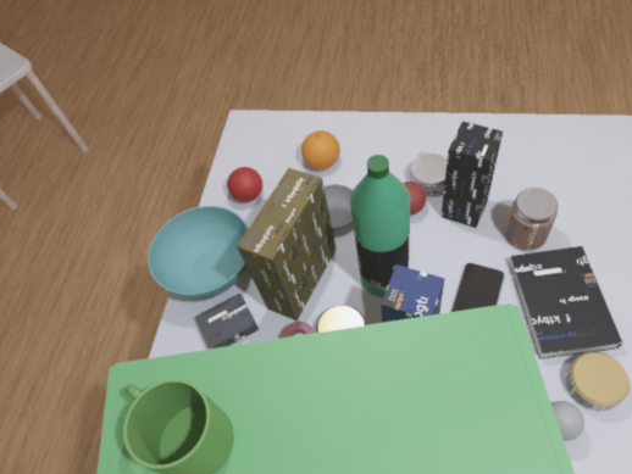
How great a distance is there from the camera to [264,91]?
8.036ft

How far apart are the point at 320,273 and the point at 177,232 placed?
29.2 centimetres

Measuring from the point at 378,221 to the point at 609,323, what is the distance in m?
0.42

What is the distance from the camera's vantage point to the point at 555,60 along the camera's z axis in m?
2.31

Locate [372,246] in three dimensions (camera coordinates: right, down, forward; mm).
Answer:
(87, 15, 807)

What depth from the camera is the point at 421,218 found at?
1024mm

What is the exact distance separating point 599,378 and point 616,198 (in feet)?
1.26

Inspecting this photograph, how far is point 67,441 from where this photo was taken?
65.65 inches

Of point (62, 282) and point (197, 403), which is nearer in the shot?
point (197, 403)

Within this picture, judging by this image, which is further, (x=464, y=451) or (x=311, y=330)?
(x=311, y=330)

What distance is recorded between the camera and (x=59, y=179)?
231.5cm

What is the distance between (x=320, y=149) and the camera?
106.8 cm

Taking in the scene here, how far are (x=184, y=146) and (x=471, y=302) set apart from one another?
5.650ft

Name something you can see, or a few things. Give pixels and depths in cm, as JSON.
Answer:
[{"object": "ball", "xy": [569, 419], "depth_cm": 73.3}, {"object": "jar", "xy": [531, 218], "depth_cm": 87.6}, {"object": "box", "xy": [227, 322], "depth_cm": 92.7}]

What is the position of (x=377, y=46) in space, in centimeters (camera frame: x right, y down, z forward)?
(29.2, -89.8, 251.8)

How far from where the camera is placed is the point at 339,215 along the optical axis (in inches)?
41.36

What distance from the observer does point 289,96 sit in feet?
7.90

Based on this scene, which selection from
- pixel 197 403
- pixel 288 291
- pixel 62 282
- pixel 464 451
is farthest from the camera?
pixel 62 282
